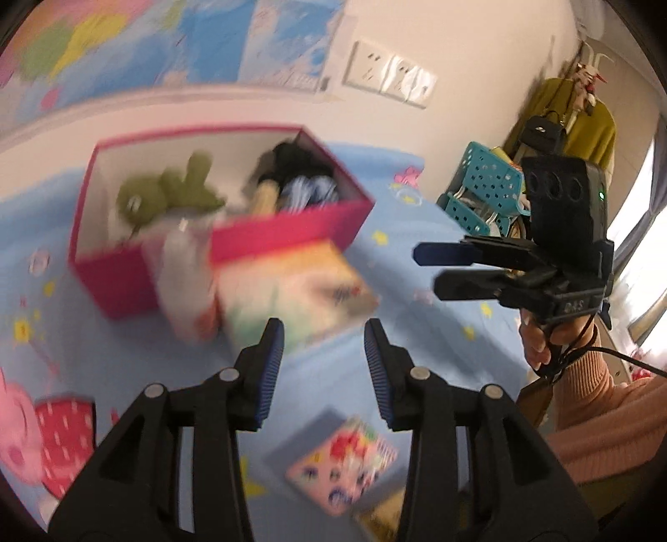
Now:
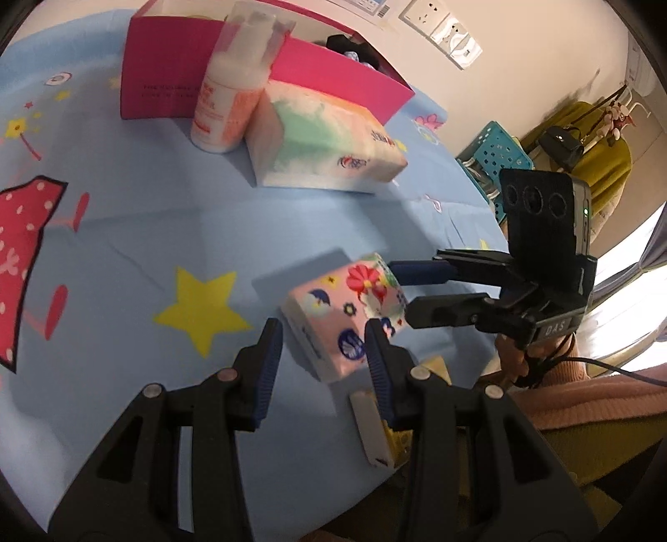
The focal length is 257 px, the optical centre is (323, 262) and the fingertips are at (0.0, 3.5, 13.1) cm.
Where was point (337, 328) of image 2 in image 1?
[326, 493]
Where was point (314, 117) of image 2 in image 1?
[270, 311]
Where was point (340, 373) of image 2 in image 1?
[334, 513]
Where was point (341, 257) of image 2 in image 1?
[330, 420]
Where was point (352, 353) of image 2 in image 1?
[340, 503]
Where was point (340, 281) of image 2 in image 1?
[325, 454]
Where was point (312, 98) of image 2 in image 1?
[264, 284]
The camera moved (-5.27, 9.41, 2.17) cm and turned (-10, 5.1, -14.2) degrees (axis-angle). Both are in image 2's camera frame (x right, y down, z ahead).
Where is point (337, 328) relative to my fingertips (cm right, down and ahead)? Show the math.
In image 1: (326, 493)
Lens distortion: too large to triangulate
Estimated depth ≈ 12.7 cm
Right of the camera = (x - centre x) · depth / focal length = (337 - 323) · 12.7 / 257 = 0.7 cm
Down from the camera = (y - centre y) · depth / focal length = (328 - 262) · 12.7 / 257 = 3.3 cm
From the fingertips = (right, down, depth) - fingertips = (0.7, 3.3, 12.7) - (0.0, 3.5, 13.1) = (0.7, -0.2, -0.4) cm
Between the fingers? yes
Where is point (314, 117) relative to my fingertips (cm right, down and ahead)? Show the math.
In image 1: (270, 311)
Lens distortion: too large to triangulate
Estimated depth ≈ 15.6 cm
Right of the camera ≈ -0.6 cm
Down from the camera ≈ -9.9 cm
From the fingertips = (right, down, depth) - fingertips = (-0.6, -9.9, 15.6) - (0.0, 3.5, 13.1) = (-0.6, -13.4, 2.5) cm
Between the fingers? no
